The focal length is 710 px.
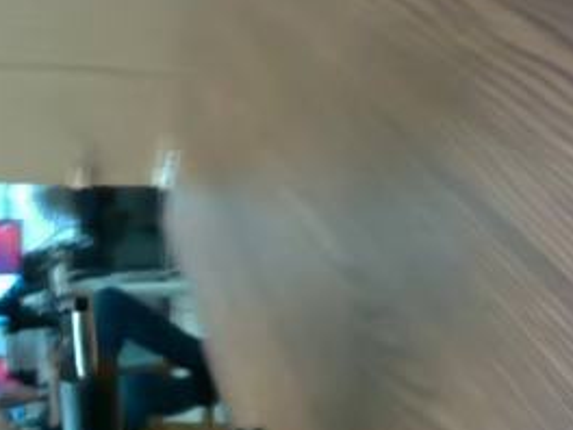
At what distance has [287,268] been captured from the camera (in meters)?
0.462

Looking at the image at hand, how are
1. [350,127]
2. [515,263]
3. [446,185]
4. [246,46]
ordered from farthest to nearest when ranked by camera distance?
[246,46]
[350,127]
[446,185]
[515,263]

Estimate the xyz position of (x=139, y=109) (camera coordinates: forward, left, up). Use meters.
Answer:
(0.797, 0.167, 0.121)

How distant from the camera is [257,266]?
50.9 cm

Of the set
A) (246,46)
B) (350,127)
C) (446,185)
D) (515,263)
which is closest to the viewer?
(515,263)

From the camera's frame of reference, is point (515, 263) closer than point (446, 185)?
Yes

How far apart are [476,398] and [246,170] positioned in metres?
0.272

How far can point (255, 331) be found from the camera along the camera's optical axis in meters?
0.515

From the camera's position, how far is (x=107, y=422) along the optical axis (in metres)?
0.084

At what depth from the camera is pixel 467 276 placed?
0.304 m

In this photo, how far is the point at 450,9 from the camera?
1.032 feet

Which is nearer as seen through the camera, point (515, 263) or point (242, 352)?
point (515, 263)

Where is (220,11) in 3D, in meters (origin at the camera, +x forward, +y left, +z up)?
(0.577, 0.055, 0.162)

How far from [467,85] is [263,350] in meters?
0.256

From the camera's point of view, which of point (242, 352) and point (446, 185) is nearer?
point (446, 185)

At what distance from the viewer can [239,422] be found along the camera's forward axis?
0.546 m

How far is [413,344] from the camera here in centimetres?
33.6

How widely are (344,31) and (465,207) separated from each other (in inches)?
5.39

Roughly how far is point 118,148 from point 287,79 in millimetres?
397

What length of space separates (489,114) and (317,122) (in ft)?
0.461

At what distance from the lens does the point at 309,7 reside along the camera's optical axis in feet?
1.422

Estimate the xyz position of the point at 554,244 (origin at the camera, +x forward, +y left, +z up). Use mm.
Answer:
(263, -87, -11)

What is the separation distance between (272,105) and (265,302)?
0.133 meters
